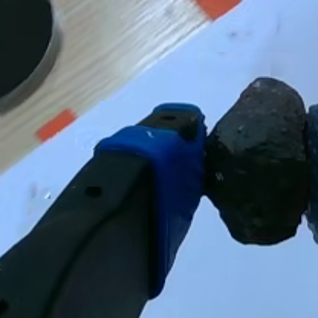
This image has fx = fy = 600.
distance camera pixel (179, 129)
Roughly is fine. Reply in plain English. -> Depth: 5 inches.
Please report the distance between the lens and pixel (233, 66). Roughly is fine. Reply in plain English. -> Estimated at 11 inches.
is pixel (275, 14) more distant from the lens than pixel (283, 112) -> yes
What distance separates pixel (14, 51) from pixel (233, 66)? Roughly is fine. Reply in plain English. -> Roughly 4 inches in a straight line.
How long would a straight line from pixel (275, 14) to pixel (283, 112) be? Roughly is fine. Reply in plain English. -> That's roughly 7 inches.
